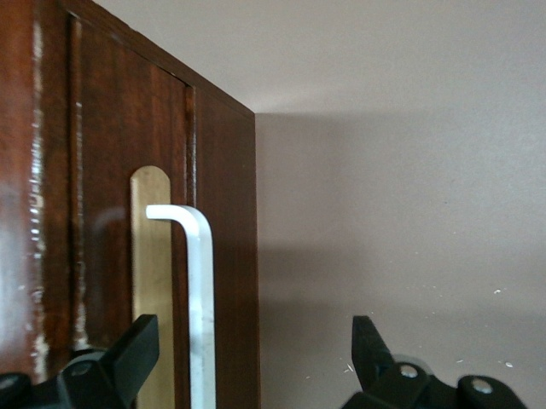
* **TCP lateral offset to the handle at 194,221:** Left by 0.030 m.
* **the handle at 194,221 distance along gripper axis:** 0.006 m.
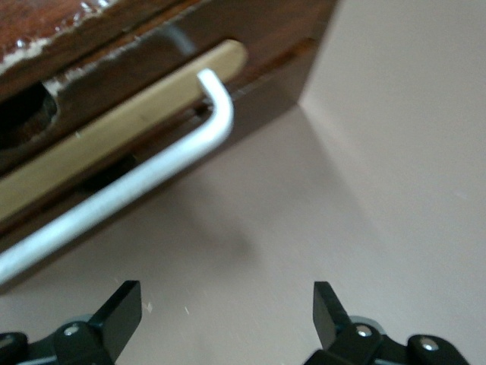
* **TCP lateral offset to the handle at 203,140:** Left by 0.010 m.
